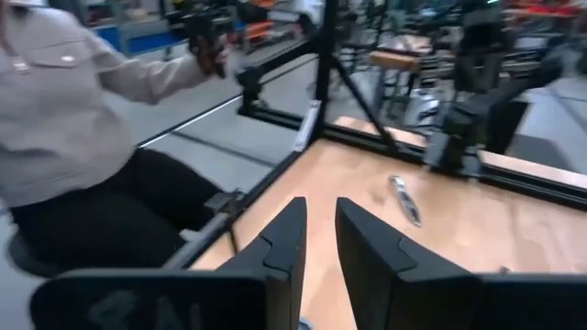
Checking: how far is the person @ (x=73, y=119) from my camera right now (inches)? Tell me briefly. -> 27.7 inches, roughly.
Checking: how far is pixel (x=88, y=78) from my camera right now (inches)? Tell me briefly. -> 28.9 inches, roughly.
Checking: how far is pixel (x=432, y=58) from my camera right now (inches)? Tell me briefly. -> 20.6 inches, roughly.
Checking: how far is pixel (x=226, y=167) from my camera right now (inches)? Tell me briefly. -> 80.7 inches, roughly.
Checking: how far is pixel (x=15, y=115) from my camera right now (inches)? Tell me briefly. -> 24.3 inches, roughly.
